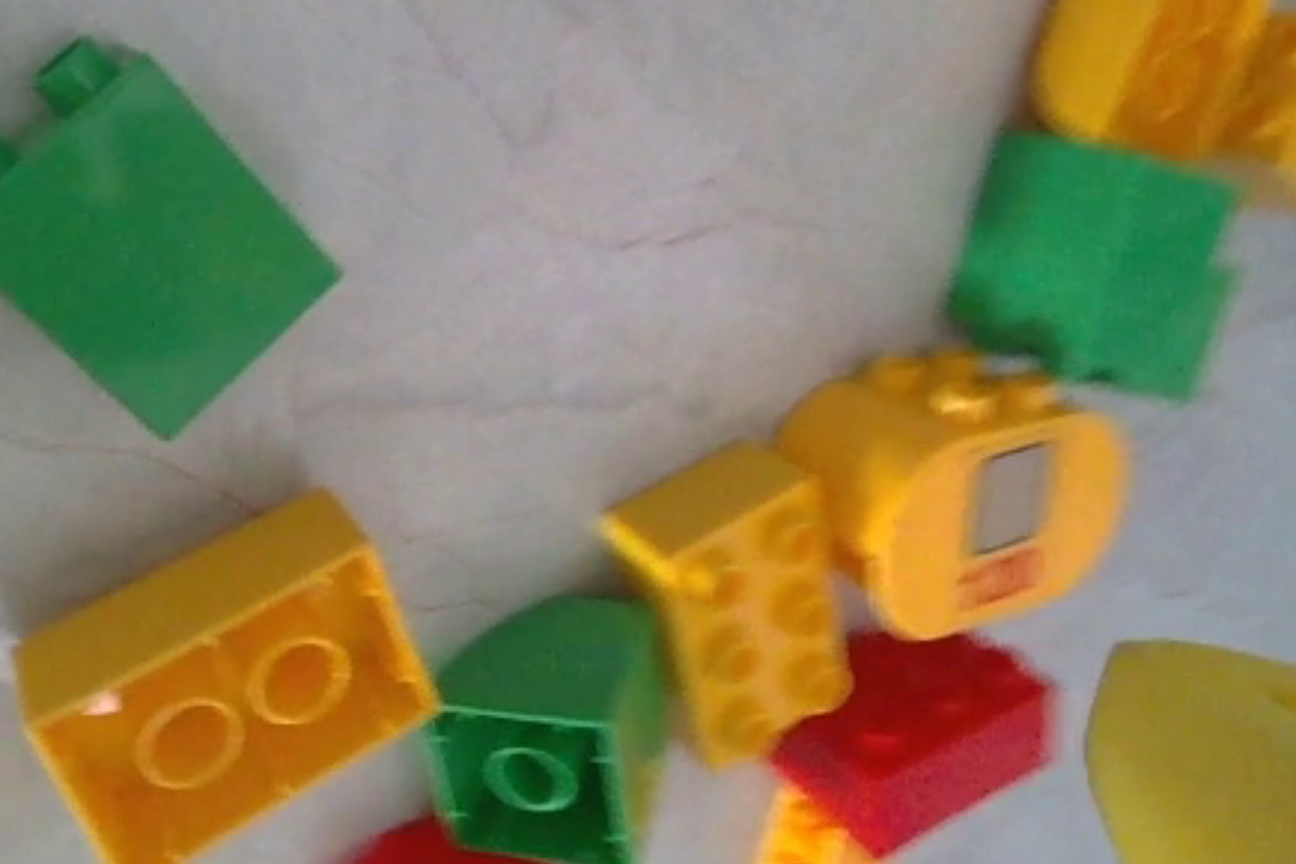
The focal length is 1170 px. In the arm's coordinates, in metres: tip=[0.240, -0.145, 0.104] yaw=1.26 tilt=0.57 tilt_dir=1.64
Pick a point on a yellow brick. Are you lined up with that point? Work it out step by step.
Yellow brick: pixel (224, 677)
Spot straight below the gripper: (227, 423)
Offset right in the picture ≈ -0.004 m
Offset up in the picture ≈ -0.034 m
Picture right, in the arm's axes = (cos(yaw), sin(yaw)) = (cos(1.26), sin(1.26)) = (0.306, 0.952)
Picture up, in the arm's axes = (-sin(yaw), cos(yaw)) = (-0.952, 0.306)
Move = offset right × picture right + offset up × picture up = -0.004 × (0.306, 0.952) + (-0.034) × (-0.952, 0.306) = (0.031, -0.014) m
New position = tip + move = (0.240, -0.145) + (0.031, -0.014) = (0.271, -0.159) m
Length of the move = √(0.031² + (-0.014)²) = 0.034 m
Lined up (within 0.02 m)? 0.034 ≥ 0.02, so no
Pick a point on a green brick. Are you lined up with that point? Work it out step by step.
Green brick: pixel (129, 233)
Spot straight below the gripper: (227, 423)
Offset right in the picture ≈ -0.010 m
Offset up in the picture ≈ 0.026 m
Picture right, in the arm's axes = (cos(yaw), sin(yaw)) = (cos(1.26), sin(1.26)) = (0.306, 0.952)
Picture up, in the arm's axes = (-sin(yaw), cos(yaw)) = (-0.952, 0.306)
Move = offset right × picture right + offset up × picture up = -0.010 × (0.306, 0.952) + 0.026 × (-0.952, 0.306) = (-0.028, -0.002) m
New position = tip + move = (0.240, -0.145) + (-0.028, -0.002) = (0.212, -0.147) m
Length of the move = √((-0.028)² + (-0.002)²) = 0.028 m
Lined up (within 0.02 m)? 0.028 ≥ 0.02, so no
